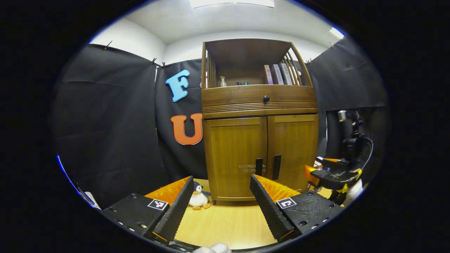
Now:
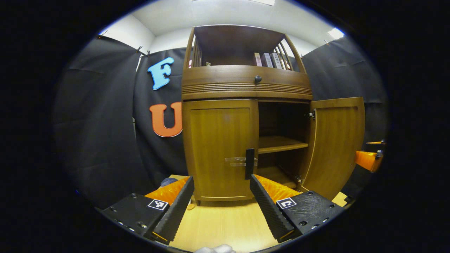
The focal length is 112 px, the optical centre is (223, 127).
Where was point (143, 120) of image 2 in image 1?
[165, 130]
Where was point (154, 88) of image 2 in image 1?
[173, 99]
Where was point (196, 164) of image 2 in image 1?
[215, 170]
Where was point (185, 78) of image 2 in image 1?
[204, 99]
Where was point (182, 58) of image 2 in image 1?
[197, 71]
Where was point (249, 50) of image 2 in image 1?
[259, 60]
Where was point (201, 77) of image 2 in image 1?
[218, 98]
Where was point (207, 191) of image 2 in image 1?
[223, 192]
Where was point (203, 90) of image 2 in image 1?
[220, 110]
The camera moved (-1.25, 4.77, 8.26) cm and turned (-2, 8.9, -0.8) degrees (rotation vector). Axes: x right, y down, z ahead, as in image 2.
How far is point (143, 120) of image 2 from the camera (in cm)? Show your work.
Match in image 1: (165, 130)
Lens distortion: too large to triangulate
Depth by eye ≈ 72.8 cm
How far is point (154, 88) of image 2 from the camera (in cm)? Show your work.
Match in image 1: (173, 99)
Lens distortion: too large to triangulate
Depth by eye ≈ 74.4 cm
